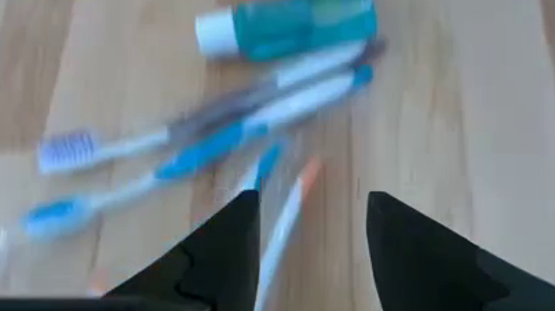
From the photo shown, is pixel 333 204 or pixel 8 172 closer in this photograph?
pixel 333 204

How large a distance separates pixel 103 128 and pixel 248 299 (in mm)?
177

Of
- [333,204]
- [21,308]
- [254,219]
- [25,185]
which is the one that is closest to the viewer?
[21,308]

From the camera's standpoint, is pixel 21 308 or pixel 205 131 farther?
pixel 205 131

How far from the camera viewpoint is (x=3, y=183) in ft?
0.77

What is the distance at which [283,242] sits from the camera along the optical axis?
20.8 centimetres

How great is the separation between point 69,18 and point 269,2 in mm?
125

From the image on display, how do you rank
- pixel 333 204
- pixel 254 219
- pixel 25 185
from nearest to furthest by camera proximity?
pixel 254 219 < pixel 333 204 < pixel 25 185

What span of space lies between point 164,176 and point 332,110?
3.54 inches

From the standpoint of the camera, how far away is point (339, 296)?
200mm

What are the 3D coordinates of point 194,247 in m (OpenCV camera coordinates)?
(-0.014, 0.015, 0.076)

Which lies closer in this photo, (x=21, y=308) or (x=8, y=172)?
(x=21, y=308)

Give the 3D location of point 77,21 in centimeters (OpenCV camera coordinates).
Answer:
(-11.9, -8.0, 25.9)

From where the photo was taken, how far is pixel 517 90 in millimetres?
218

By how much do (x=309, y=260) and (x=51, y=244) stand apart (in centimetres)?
12.7

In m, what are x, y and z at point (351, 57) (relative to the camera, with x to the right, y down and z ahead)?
(0.038, -0.050, 0.226)

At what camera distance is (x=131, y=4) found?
25.9 cm

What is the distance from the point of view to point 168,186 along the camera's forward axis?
22.3 centimetres

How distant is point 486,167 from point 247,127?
115 mm

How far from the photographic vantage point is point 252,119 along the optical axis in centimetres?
22.2

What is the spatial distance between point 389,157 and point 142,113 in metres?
0.13

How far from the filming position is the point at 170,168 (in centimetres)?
22.0

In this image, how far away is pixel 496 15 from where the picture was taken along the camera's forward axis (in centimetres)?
23.1
